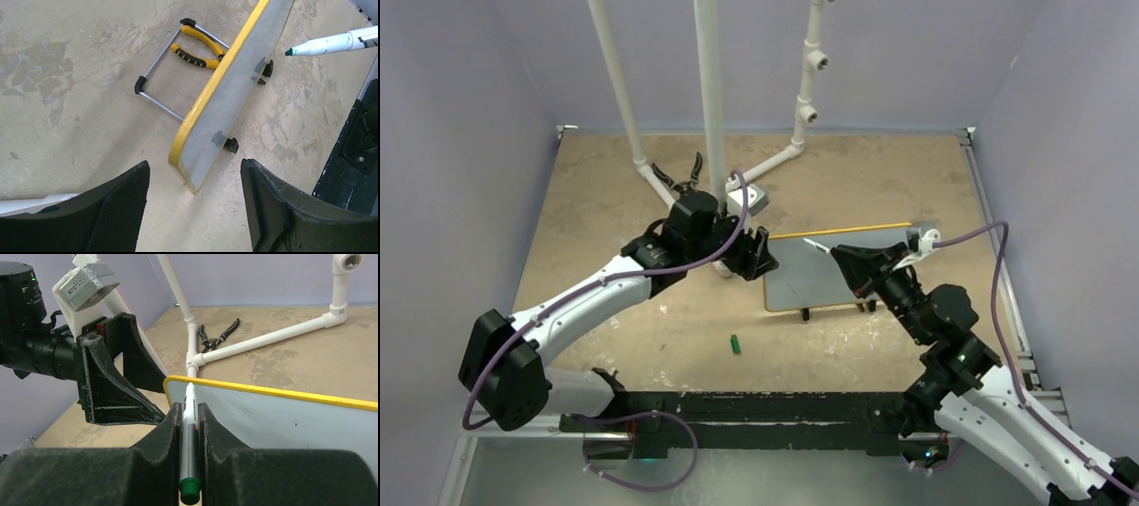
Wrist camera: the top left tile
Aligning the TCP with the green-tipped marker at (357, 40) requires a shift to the right.
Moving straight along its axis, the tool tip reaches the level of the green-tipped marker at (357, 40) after 2 centimetres.
